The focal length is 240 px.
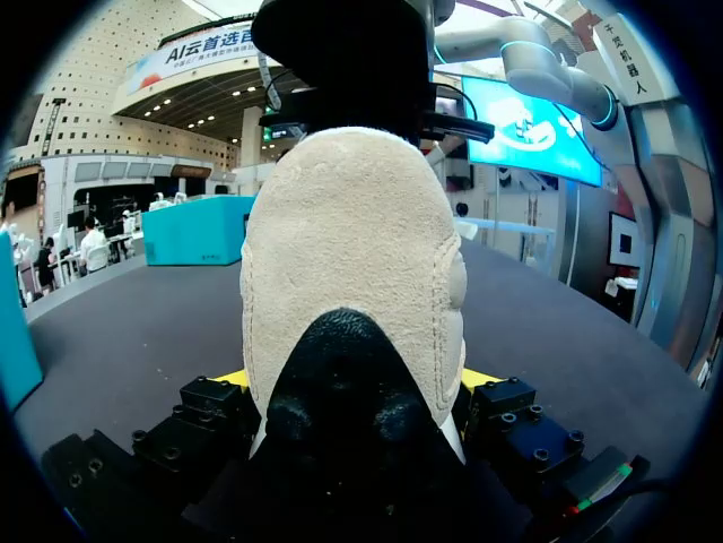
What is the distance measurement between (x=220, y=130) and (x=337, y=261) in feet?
27.97

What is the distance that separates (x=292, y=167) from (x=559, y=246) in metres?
2.02

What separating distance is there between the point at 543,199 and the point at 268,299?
3.83m

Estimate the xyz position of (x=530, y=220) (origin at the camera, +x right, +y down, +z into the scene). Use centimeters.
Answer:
(268.0, -89.3, 296.6)

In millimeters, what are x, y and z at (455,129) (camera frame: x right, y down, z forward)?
(49, -75, 97)

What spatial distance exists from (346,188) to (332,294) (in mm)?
31

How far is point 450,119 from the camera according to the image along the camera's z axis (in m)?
0.10

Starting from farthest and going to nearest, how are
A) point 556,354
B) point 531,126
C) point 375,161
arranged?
point 531,126, point 556,354, point 375,161

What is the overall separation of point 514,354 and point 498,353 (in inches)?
0.57

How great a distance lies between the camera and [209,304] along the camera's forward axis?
24.7 centimetres

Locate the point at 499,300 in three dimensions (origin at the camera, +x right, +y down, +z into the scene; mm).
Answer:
(174, 29, 259)

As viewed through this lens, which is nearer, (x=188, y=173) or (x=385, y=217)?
(x=385, y=217)

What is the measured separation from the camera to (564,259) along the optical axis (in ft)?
4.28

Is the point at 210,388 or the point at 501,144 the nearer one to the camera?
the point at 210,388

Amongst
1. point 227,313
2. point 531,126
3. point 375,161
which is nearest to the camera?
point 375,161

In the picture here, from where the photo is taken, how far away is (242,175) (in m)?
6.34

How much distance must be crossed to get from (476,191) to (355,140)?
563.8 cm

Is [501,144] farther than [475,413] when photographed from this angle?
Yes

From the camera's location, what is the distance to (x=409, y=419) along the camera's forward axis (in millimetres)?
57

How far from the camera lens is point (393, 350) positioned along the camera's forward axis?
64 millimetres

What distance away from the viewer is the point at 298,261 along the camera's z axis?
69mm

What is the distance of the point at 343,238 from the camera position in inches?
2.67

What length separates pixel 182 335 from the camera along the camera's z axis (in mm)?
175
